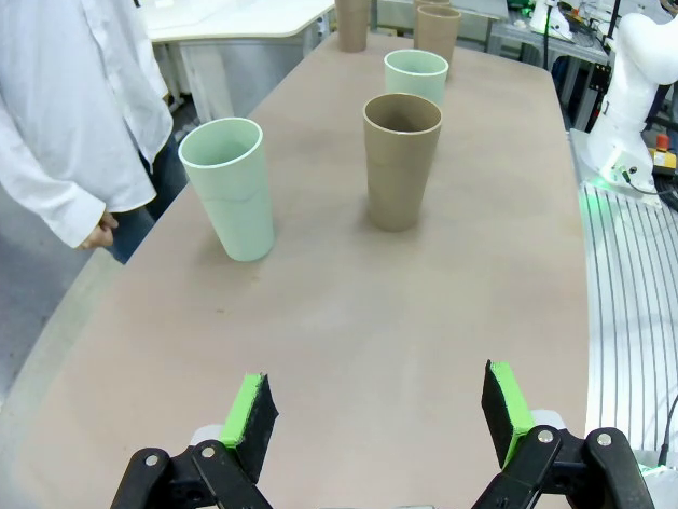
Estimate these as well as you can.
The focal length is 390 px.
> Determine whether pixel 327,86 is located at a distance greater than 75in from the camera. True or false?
false
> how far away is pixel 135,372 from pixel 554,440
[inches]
Somewhere around 16.9in.
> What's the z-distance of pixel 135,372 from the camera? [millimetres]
391mm from the camera.
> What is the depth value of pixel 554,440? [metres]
It's about 0.083m away.
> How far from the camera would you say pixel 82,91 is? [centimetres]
The camera is 50.3cm from pixel 82,91.
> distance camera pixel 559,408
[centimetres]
Around 34.9cm.
